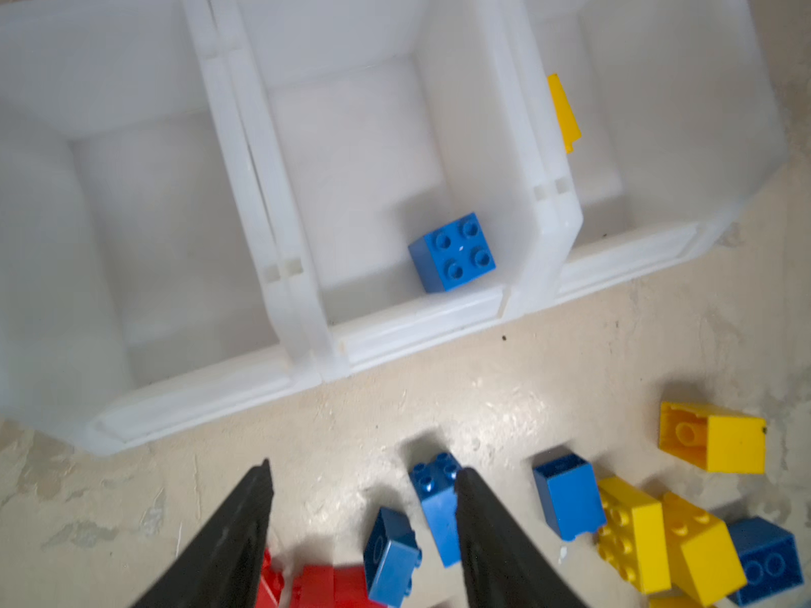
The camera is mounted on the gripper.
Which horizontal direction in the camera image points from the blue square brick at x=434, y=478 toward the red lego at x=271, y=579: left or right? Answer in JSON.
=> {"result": "left"}
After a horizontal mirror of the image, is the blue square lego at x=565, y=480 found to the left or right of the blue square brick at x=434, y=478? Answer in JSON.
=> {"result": "left"}
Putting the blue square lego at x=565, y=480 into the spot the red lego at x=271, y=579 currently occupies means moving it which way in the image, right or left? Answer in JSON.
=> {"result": "left"}
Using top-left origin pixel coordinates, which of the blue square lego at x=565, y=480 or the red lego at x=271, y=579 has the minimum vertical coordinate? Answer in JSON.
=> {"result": "the blue square lego"}
